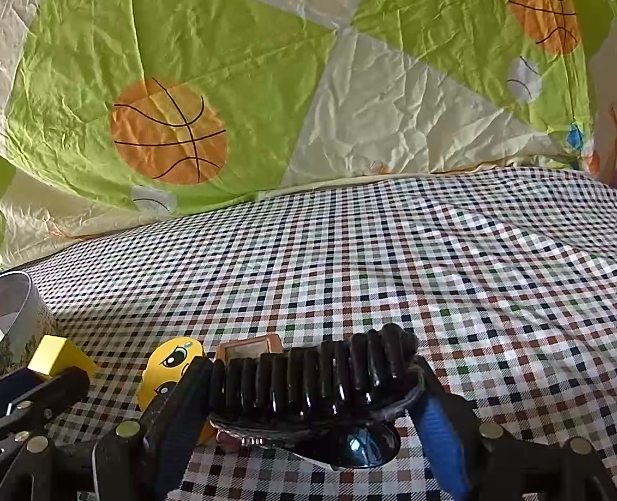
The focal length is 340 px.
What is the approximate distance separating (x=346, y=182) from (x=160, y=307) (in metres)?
0.285

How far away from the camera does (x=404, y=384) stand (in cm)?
8.5

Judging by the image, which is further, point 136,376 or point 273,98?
point 273,98

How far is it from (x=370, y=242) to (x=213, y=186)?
236mm

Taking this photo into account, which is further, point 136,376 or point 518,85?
point 518,85

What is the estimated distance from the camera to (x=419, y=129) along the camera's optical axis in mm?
395

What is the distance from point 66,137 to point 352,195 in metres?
0.412

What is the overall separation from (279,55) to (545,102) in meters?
0.369

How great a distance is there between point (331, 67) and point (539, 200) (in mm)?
289

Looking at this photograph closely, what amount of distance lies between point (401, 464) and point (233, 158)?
0.382 metres

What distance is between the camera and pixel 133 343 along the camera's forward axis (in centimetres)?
24.3

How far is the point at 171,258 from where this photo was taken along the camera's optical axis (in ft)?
1.195

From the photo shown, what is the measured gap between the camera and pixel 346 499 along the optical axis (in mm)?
121

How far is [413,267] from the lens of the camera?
0.269 meters

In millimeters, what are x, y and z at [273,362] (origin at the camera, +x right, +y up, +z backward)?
(-11, -36, -102)

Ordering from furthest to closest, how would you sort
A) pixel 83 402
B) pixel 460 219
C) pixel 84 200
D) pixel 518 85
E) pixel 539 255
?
pixel 84 200, pixel 518 85, pixel 460 219, pixel 539 255, pixel 83 402

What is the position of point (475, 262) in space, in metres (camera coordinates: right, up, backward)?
(0.141, -0.008, -0.257)

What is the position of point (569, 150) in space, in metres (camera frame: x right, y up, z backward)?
(0.390, 0.158, -0.374)

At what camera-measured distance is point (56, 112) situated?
0.344m

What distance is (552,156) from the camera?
38.6cm

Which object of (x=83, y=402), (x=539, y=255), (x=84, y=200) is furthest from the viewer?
(x=84, y=200)

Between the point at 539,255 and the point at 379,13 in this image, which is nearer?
the point at 539,255

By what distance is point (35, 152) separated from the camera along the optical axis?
1.223 feet
